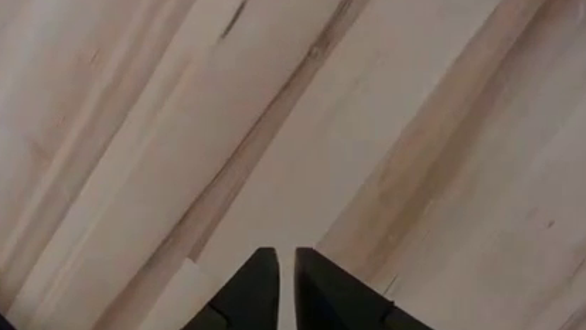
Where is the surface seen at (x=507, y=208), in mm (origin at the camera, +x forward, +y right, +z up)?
(191, 85, -18)

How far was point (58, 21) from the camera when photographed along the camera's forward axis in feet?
0.782

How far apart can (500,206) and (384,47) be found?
81 mm

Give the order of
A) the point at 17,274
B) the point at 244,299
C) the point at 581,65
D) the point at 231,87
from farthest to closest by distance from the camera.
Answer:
the point at 17,274
the point at 231,87
the point at 581,65
the point at 244,299

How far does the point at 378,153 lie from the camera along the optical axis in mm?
202

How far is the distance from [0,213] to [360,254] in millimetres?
203

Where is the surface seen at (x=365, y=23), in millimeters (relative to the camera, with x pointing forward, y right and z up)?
(204, 30, 60)

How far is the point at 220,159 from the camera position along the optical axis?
218 mm

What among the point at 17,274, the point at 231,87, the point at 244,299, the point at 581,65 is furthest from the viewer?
the point at 17,274

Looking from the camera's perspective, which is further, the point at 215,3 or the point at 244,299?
the point at 215,3

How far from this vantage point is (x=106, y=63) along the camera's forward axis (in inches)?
9.14

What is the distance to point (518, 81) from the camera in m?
0.191

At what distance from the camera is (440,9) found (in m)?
0.197

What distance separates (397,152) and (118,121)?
13.8cm

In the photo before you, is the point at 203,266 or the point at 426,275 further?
the point at 203,266

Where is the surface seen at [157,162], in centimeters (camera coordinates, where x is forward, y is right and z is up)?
(22.5, -6.8, 0.1)

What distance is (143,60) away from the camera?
0.746 ft

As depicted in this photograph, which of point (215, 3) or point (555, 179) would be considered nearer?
point (555, 179)

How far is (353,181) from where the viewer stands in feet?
0.670

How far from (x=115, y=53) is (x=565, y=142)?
0.677 feet

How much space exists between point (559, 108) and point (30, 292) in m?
0.274

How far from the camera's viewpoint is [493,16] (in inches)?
7.61

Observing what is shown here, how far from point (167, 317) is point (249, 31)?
146 mm
